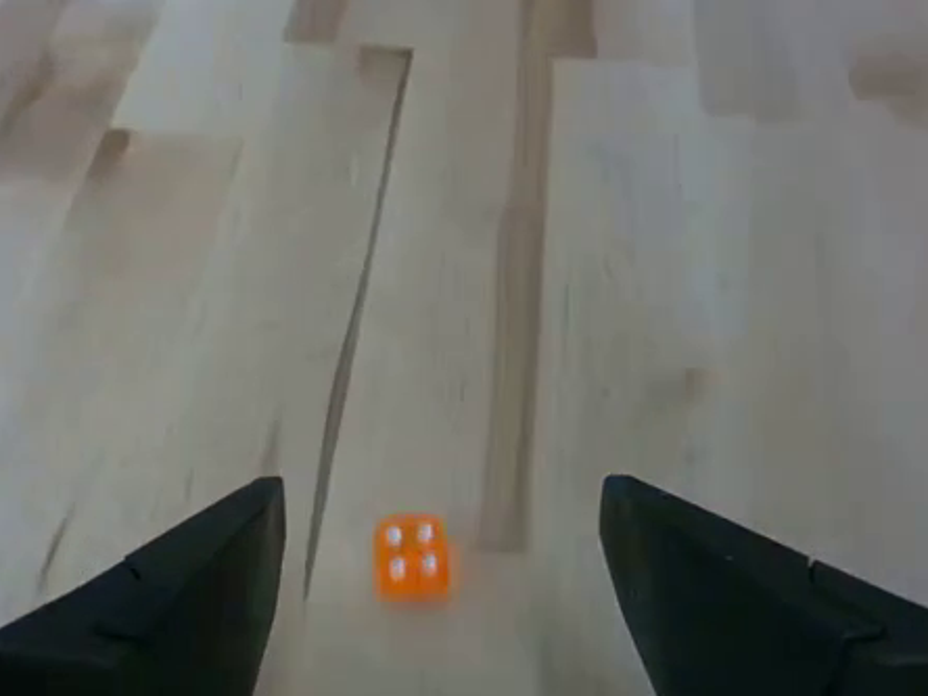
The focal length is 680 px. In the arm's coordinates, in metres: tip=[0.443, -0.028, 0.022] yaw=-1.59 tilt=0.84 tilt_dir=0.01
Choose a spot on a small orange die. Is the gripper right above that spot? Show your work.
Small orange die: pixel (410, 544)
Going straight down, the gripper lands at: (442, 546)
Gap right in the picture ≈ -0.006 m
Gap up in the picture ≈ 0.000 m
Picture right, in the arm's axes = (cos(yaw), sin(yaw)) = (cos(-1.59), sin(-1.59)) = (-0.019, -1.000)
Picture up, in the arm's axes = (-sin(yaw), cos(yaw)) = (1.000, -0.019)
Move = gap right × picture right + gap up × picture up = -0.006 × (-0.019, -1.000) + 0.000 × (1.000, -0.019) = (0.000, 0.006) m
New position = tip + move = (0.443, -0.028) + (0.000, 0.006) = (0.443, -0.022) m
Length of the move = √(0.000² + 0.006²) = 0.006 m
Lined up (within 0.02 m)? 0.006 < 0.02, so yes
